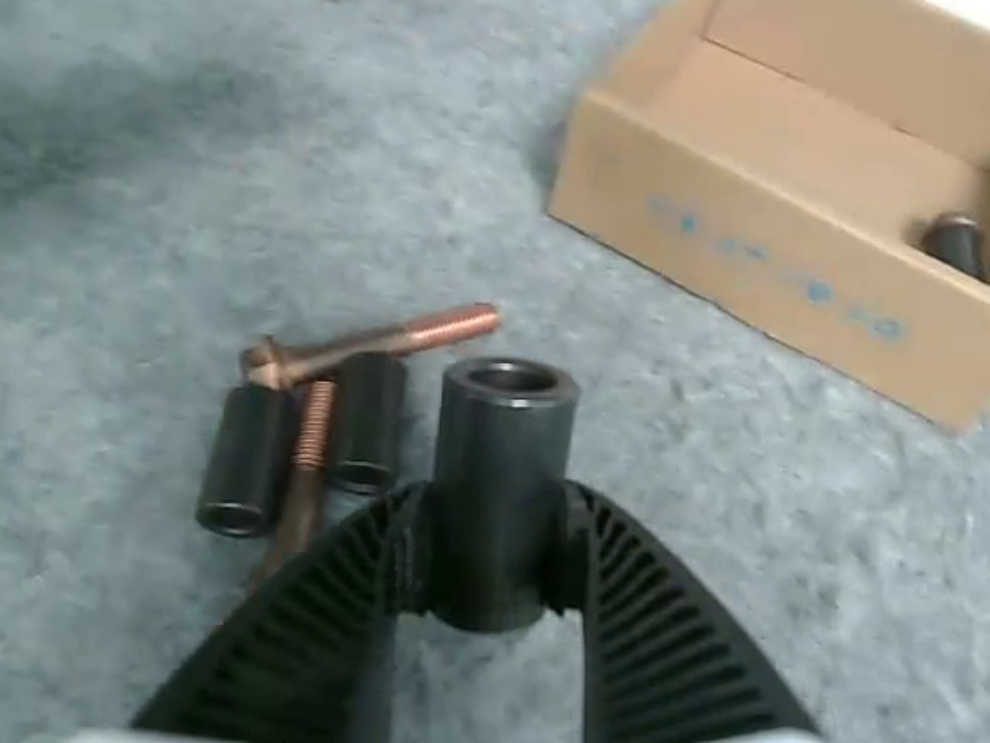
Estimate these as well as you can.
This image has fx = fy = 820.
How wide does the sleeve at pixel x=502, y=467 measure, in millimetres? 17
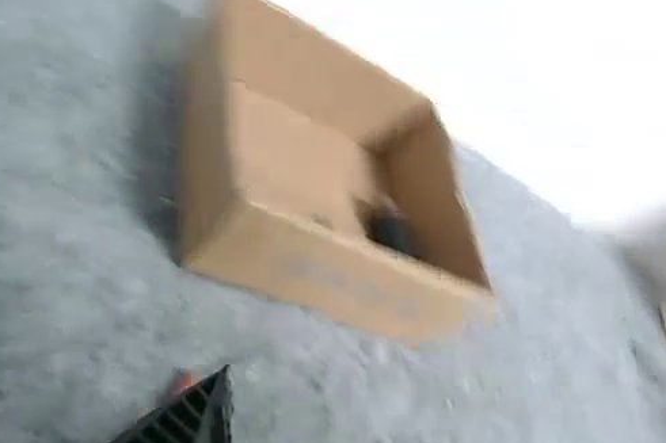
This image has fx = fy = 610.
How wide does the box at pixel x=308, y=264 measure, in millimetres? 162
